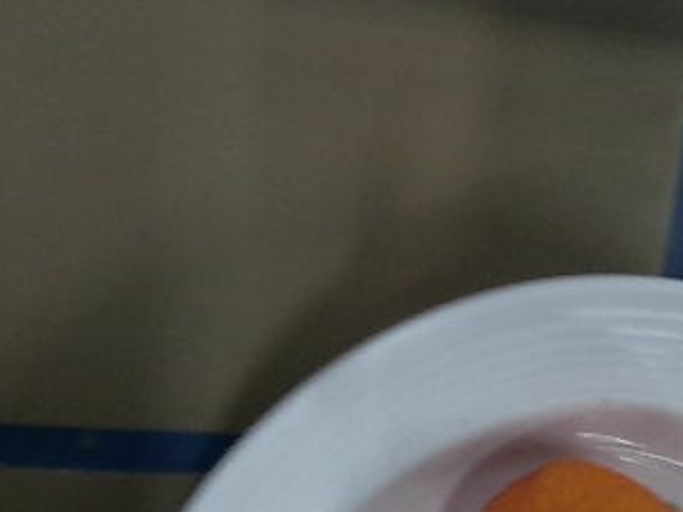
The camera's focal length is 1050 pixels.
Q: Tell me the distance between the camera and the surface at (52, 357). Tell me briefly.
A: Roughly 0.236 metres from the viewpoint.
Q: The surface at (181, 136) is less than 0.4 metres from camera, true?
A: Yes.
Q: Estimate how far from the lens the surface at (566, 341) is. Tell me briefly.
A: Its depth is about 0.223 metres.
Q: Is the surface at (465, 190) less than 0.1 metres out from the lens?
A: No.
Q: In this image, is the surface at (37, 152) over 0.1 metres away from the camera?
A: Yes.
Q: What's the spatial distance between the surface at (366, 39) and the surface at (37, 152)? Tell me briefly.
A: Roughly 0.074 metres.
